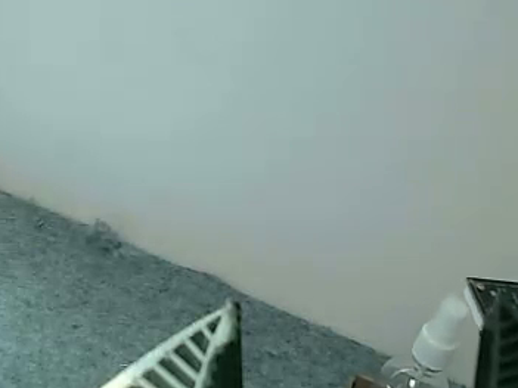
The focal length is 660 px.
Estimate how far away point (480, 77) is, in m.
0.488
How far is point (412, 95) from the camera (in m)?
0.503
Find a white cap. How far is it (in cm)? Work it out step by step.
Location: (439, 338)
Edges: (425, 366), (459, 299)
Size in the image = √((459 − 425)² + (366 − 299)²) = 75 px
Physical size ≈ 4.4 cm
Depth = focal length × physical size / size in the image = 660 × 4.4 / 75 = 38.7 cm
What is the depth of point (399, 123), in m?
0.514
